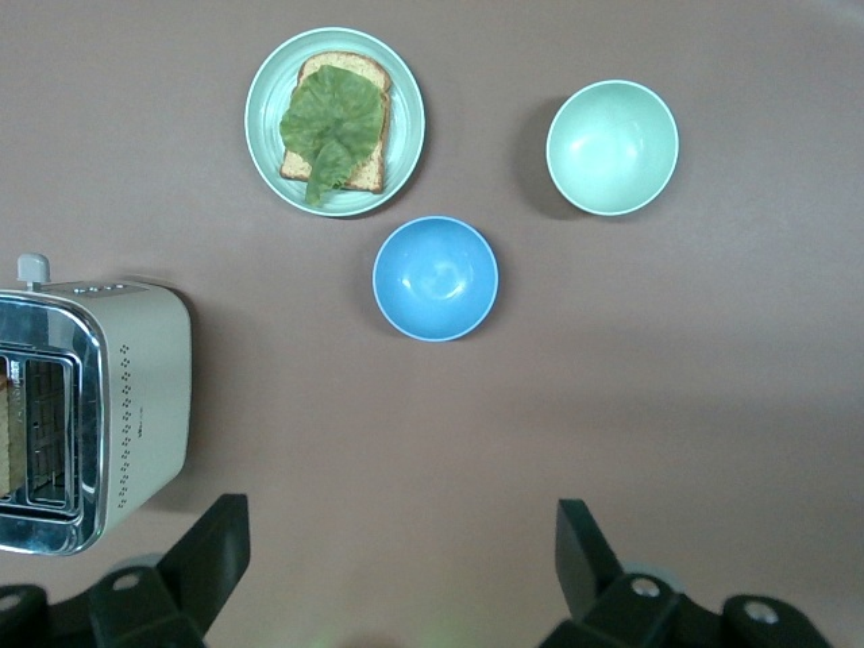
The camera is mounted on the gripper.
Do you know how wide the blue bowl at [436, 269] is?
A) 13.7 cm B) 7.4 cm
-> A
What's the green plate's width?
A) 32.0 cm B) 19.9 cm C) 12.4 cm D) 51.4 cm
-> B
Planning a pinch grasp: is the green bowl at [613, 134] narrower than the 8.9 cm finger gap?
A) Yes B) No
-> B
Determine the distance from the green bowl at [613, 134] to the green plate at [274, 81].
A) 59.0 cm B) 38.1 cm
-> B
